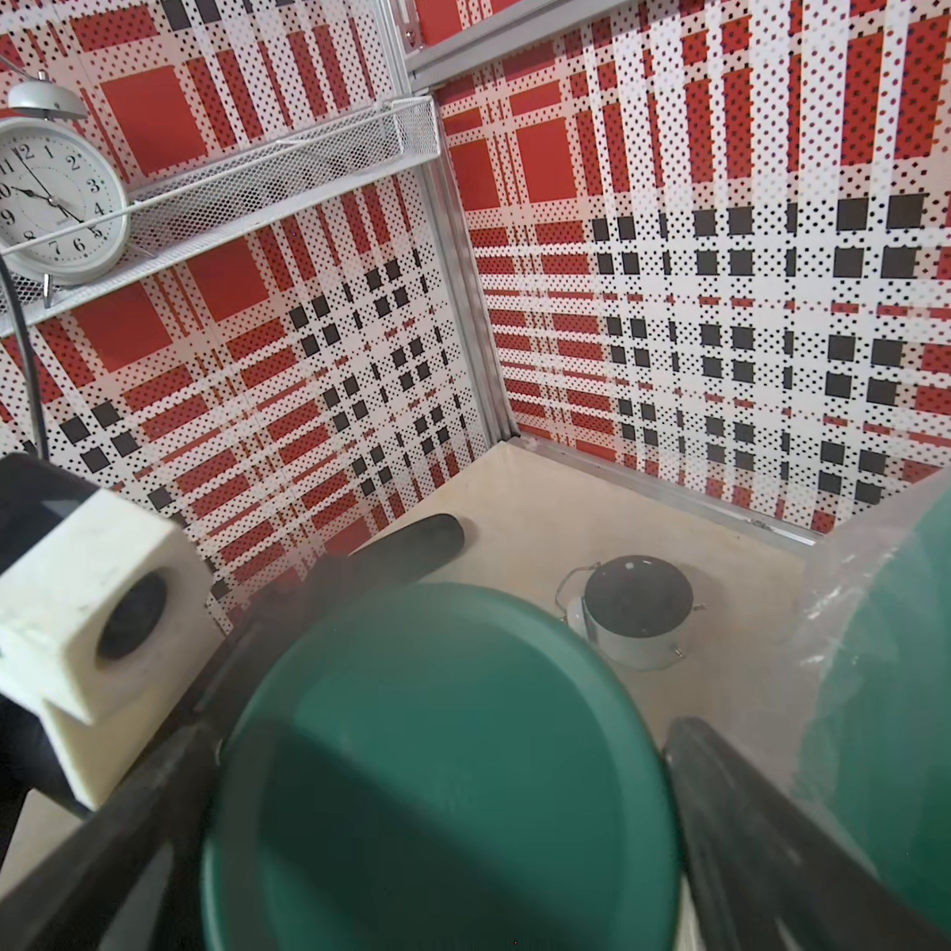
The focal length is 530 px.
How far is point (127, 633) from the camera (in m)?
0.104
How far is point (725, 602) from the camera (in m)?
0.483
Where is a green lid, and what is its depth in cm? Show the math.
Location: (443, 783)
Edges: (221, 766), (664, 766)
Span in pixels = 664 − 221 = 443 px
Physical span ≈ 7.4 cm
Depth = focal length × physical span ÷ span in pixels = 530 × 7.4 ÷ 443 = 8.9 cm
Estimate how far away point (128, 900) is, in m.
0.072
